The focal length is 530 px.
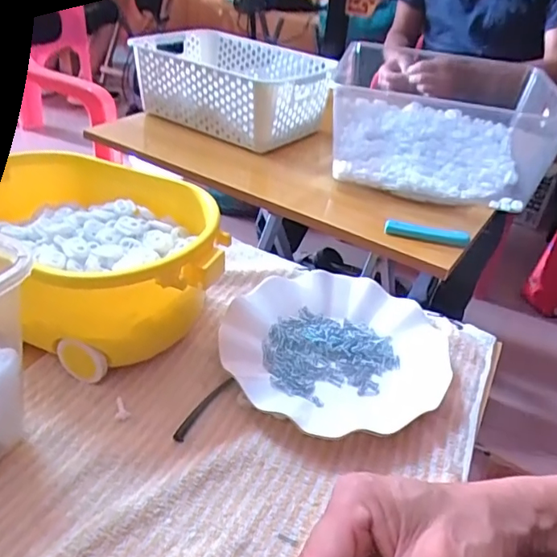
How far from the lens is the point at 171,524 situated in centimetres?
31.9

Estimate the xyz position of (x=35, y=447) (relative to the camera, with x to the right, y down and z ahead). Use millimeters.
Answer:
(-160, 111, 352)

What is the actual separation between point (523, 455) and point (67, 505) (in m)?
0.935

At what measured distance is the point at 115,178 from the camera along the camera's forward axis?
0.478 meters

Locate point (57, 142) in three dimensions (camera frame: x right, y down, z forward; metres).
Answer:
(-0.869, -0.534, 2.095)

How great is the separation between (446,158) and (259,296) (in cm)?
47.7

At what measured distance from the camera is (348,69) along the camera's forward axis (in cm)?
90.5

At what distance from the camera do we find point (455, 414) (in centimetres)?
40.4

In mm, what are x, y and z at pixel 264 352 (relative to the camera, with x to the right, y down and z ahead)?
(-12, 61, 438)

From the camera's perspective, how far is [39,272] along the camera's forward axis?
339mm

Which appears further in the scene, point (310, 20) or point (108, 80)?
point (108, 80)

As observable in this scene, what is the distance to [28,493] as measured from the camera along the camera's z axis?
0.325m

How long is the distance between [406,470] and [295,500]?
3.17 inches

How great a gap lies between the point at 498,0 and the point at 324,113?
22.19 inches

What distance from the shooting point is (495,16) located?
4.059ft

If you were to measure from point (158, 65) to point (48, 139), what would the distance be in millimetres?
1455

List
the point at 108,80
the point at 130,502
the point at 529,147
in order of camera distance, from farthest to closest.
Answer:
the point at 108,80 → the point at 529,147 → the point at 130,502

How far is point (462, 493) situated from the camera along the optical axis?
26.5cm

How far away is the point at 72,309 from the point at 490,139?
2.396 feet

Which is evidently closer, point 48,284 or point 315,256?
point 48,284

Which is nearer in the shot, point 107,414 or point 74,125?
point 107,414

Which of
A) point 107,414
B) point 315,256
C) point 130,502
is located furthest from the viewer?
point 315,256

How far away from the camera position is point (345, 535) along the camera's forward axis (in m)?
0.241
